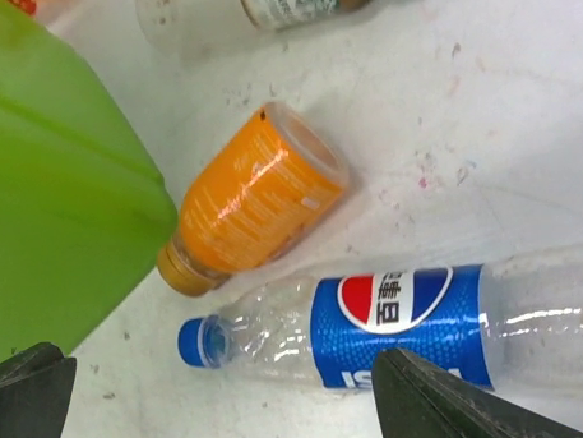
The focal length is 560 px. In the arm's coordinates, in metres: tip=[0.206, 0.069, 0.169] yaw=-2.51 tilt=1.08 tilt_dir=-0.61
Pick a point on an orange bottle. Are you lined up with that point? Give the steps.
Orange bottle: pixel (273, 180)
Going straight down, the gripper lands at: (357, 350)
Error right in the picture ≈ -0.041 m
Error up in the picture ≈ 0.085 m
Picture right, in the arm's axes = (cos(yaw), sin(yaw)) = (cos(-2.51), sin(-2.51)) = (-0.807, -0.590)
Picture up, in the arm's axes = (-sin(yaw), cos(yaw)) = (0.590, -0.807)
Move = error right × picture right + error up × picture up = -0.041 × (-0.807, -0.590) + 0.085 × (0.590, -0.807) = (0.083, -0.044) m
Target = tip + move = (0.206, 0.069) + (0.083, -0.044) = (0.289, 0.025) m
Length of the move = √(0.083² + (-0.044)²) = 0.094 m
Lined up (within 0.02 m)? 0.094 ≥ 0.02, so no
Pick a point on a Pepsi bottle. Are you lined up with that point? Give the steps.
Pepsi bottle: pixel (555, 318)
Going straight down, the gripper lands at: (357, 350)
Error right in the picture ≈ 0.078 m
Error up in the picture ≈ 0.014 m
Picture right, in the arm's axes = (cos(yaw), sin(yaw)) = (cos(-2.51), sin(-2.51)) = (-0.807, -0.590)
Picture up, in the arm's axes = (-sin(yaw), cos(yaw)) = (0.590, -0.807)
Move = error right × picture right + error up × picture up = 0.078 × (-0.807, -0.590) + 0.014 × (0.590, -0.807) = (-0.055, -0.057) m
Target = tip + move = (0.206, 0.069) + (-0.055, -0.057) = (0.151, 0.012) m
Length of the move = √((-0.055)² + (-0.057)²) = 0.079 m
Lined up (within 0.02 m)? 0.079 ≥ 0.02, so no
